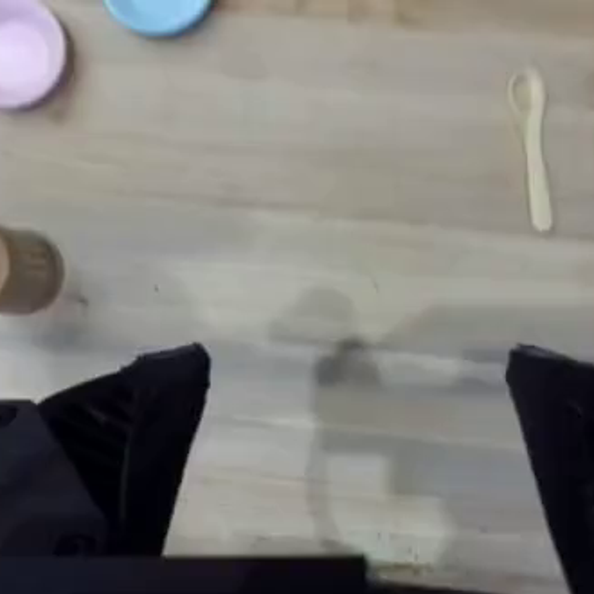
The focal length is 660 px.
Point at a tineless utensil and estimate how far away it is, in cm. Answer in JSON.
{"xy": [537, 144], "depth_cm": 44.5}
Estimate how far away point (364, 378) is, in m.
0.446
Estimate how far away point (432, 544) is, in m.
0.443
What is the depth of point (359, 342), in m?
0.446
